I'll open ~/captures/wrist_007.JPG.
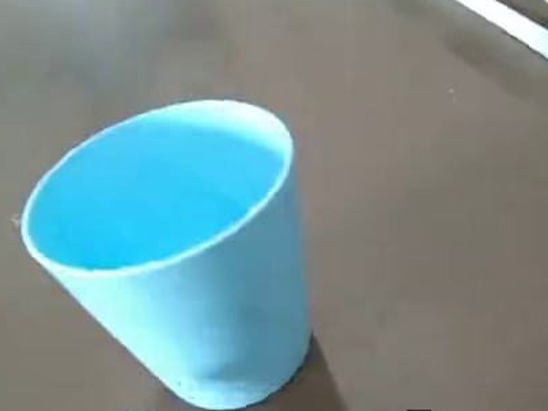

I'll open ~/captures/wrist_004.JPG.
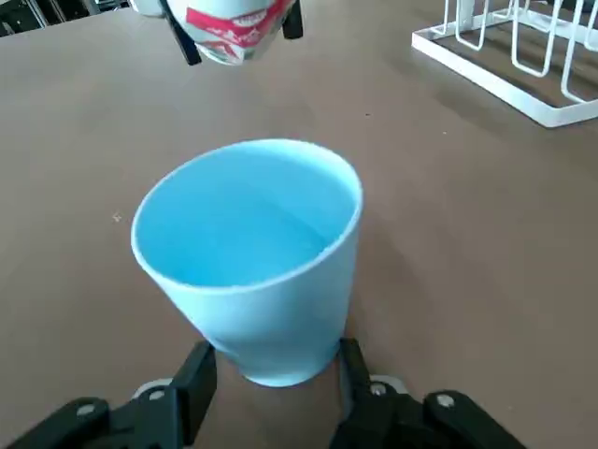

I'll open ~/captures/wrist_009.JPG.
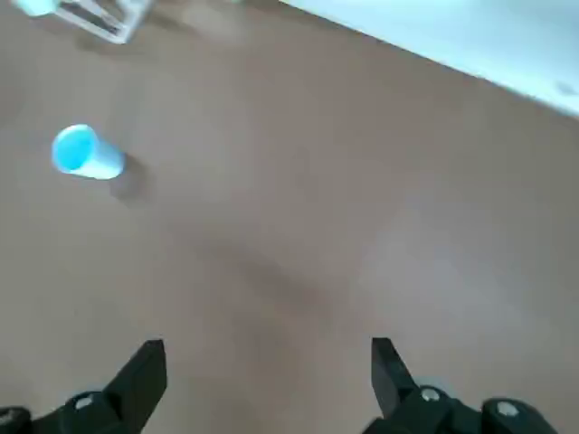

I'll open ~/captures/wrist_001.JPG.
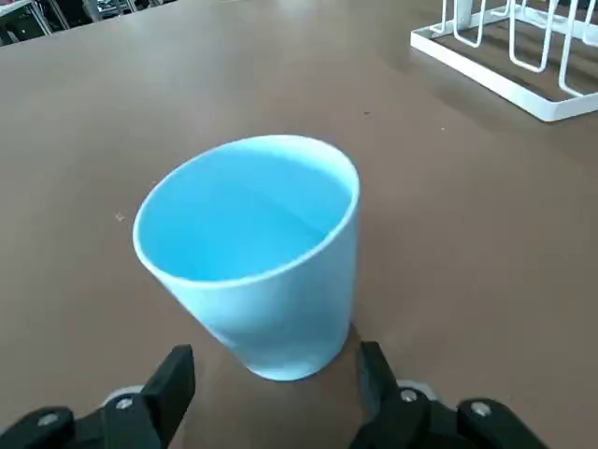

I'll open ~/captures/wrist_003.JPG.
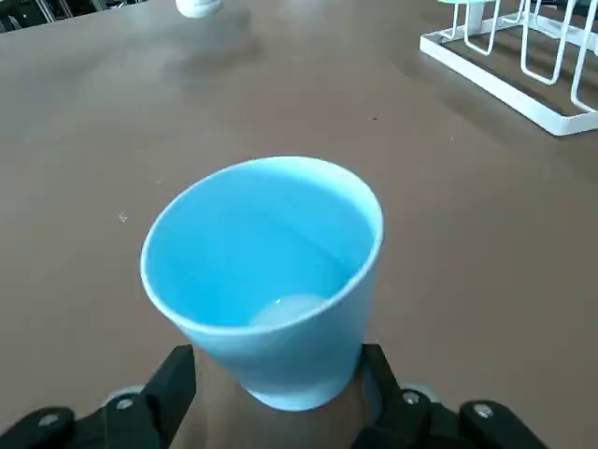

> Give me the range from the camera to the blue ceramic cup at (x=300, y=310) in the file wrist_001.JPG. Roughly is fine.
Approx. 11 cm
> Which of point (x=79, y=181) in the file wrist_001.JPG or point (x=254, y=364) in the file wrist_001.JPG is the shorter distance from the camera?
Point (x=254, y=364) in the file wrist_001.JPG
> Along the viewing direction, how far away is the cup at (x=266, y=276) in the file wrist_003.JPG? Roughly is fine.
Approx. 16 cm
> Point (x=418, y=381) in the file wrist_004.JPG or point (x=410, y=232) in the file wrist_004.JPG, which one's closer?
Point (x=418, y=381) in the file wrist_004.JPG
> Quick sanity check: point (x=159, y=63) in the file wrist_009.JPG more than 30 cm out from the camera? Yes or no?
Yes
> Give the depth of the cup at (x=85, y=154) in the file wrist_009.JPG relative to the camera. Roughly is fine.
Approx. 58 cm
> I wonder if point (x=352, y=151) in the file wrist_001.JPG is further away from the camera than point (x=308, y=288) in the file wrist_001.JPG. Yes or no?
Yes
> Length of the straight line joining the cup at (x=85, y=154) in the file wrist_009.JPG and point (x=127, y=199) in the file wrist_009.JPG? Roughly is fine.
Approx. 10 cm
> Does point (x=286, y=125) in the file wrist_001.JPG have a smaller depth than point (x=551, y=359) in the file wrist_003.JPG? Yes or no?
No
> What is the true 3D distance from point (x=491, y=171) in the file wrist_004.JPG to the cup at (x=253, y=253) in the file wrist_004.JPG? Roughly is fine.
Approx. 17 cm
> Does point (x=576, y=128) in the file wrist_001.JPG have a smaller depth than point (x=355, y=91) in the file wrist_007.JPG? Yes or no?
Yes
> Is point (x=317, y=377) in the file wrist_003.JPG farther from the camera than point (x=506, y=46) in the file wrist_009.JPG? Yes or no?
No
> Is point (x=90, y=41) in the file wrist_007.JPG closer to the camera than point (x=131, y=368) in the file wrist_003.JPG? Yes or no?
No
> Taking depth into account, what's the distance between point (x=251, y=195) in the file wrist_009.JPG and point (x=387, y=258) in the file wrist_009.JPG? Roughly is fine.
Approx. 23 cm
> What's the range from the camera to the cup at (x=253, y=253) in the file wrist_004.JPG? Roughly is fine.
Approx. 15 cm
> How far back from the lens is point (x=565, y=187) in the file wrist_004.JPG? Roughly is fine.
Approx. 22 cm
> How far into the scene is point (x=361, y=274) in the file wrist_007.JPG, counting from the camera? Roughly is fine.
Approx. 21 cm
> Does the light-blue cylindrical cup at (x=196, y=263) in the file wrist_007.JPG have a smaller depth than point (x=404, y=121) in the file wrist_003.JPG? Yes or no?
Yes
